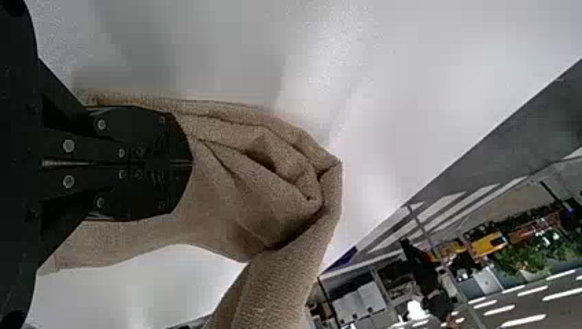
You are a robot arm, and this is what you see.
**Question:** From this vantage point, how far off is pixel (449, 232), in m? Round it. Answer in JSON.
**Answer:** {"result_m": 6.92}

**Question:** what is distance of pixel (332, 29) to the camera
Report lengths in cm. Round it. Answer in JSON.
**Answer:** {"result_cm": 18}

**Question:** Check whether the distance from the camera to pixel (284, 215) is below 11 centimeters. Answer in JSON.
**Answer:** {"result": false}

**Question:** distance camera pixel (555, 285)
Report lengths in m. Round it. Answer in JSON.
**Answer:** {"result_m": 7.64}

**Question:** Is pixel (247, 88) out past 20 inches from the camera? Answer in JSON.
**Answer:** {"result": false}

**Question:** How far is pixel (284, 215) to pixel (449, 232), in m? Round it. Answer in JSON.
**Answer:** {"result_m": 7.82}

